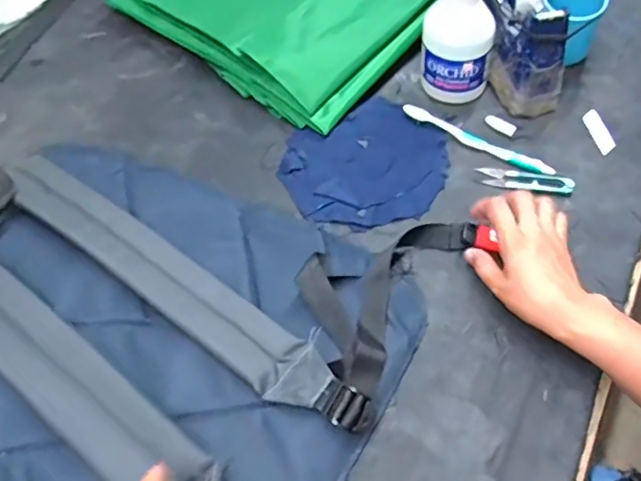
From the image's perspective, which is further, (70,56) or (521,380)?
(70,56)

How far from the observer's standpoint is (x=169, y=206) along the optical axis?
0.578 metres

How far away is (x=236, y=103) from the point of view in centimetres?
66.8

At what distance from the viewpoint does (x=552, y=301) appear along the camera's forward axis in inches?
16.61

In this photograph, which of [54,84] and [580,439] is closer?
[580,439]

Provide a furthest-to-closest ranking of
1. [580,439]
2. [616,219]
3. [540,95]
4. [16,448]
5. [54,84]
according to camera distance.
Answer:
[54,84] → [540,95] → [616,219] → [16,448] → [580,439]

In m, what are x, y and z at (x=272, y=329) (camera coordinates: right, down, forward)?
(-0.038, 0.077, 0.490)

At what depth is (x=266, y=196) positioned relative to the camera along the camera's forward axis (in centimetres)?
58.6

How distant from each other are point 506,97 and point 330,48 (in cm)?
20.6

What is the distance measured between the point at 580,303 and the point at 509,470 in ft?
0.469

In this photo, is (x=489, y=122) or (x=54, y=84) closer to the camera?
(x=489, y=122)

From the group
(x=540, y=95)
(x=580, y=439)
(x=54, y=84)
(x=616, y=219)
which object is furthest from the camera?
(x=54, y=84)

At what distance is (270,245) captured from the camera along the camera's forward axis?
1.787 ft

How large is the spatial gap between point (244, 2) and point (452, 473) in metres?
0.586

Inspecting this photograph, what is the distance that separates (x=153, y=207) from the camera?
0.574 meters

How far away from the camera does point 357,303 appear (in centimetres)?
48.9

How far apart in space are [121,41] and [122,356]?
437 millimetres

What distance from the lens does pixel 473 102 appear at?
631 millimetres

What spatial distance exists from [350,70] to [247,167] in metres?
0.154

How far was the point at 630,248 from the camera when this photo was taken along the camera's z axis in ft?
1.646

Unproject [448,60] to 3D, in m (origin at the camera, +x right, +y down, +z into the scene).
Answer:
(0.141, -0.198, 0.591)

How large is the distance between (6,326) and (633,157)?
615 mm

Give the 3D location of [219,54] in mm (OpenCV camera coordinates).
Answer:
(-110, -212, 661)
